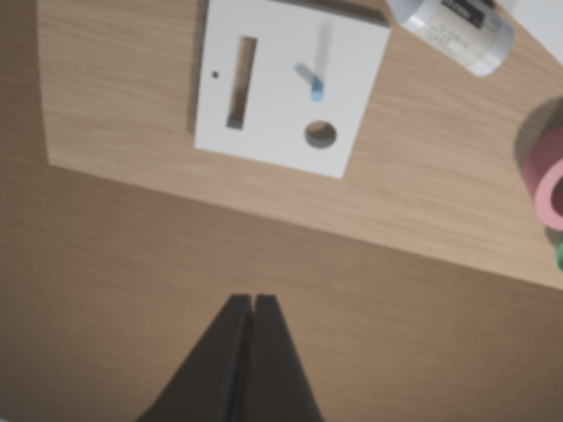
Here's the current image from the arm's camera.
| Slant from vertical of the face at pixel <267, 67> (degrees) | 90 degrees |
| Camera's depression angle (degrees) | 48 degrees |
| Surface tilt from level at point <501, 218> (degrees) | 0 degrees |
